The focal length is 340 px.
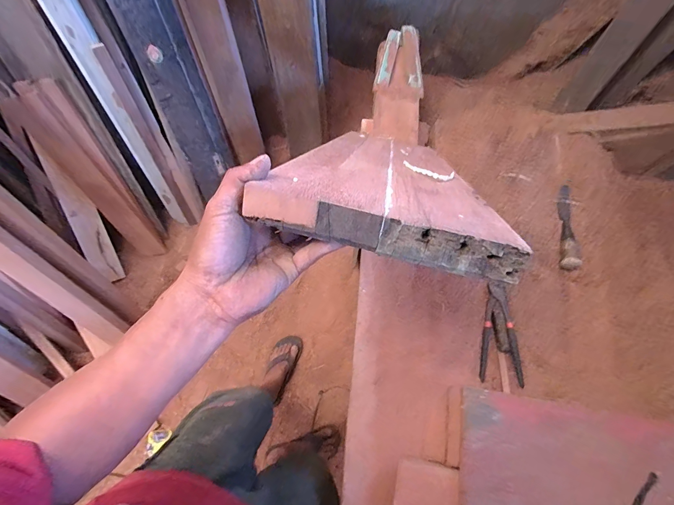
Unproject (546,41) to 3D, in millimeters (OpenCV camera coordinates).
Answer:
(1021, -1029, 1649)

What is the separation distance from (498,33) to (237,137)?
1391 mm

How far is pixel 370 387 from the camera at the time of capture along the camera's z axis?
0.70 meters

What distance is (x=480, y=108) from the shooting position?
1.12 meters

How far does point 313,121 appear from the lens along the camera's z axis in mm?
1327

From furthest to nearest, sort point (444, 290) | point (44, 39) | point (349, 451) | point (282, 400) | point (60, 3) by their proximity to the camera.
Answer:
point (282, 400)
point (44, 39)
point (60, 3)
point (444, 290)
point (349, 451)

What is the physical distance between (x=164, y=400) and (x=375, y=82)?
1.02 meters

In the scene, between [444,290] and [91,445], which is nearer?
[91,445]

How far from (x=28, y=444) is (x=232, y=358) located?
1.25 metres

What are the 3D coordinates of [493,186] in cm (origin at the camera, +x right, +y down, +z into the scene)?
(40.7, -17.3, 88.0)

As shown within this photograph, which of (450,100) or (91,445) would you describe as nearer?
(91,445)

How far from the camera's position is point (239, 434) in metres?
0.69

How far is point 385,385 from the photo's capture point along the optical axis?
0.70m

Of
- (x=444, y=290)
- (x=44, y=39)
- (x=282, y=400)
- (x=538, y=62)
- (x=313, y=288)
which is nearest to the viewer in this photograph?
(x=444, y=290)

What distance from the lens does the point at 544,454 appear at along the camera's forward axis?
59.2cm

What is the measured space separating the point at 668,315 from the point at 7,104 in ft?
6.83

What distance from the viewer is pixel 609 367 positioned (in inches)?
29.57

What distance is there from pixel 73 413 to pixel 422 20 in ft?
5.84

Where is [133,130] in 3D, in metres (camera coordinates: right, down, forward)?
(-0.753, -0.452, 1.254)

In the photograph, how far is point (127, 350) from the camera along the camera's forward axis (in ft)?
0.85

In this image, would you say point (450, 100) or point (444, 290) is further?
point (450, 100)

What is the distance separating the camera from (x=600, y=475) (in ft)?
1.85

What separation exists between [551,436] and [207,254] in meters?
0.67
